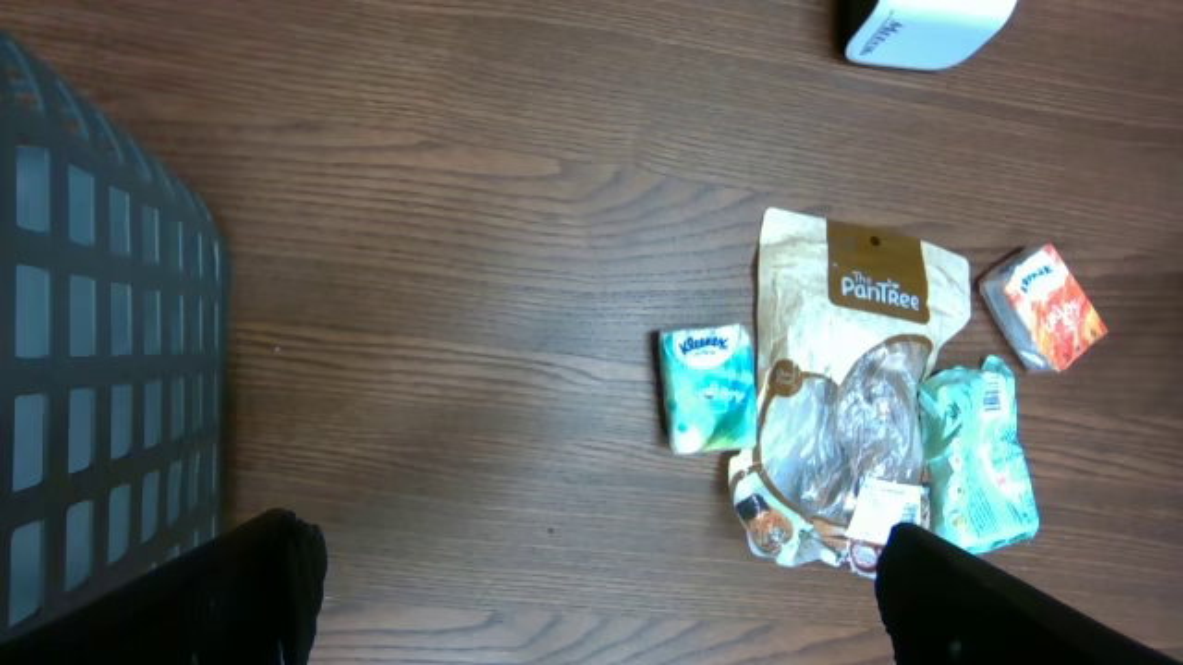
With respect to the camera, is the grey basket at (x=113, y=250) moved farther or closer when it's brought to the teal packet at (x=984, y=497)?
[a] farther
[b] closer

[a] farther

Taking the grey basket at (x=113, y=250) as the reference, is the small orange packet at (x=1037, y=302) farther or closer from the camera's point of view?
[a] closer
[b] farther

[b] farther

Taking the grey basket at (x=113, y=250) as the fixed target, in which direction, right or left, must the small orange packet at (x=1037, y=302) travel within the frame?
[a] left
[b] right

[a] left

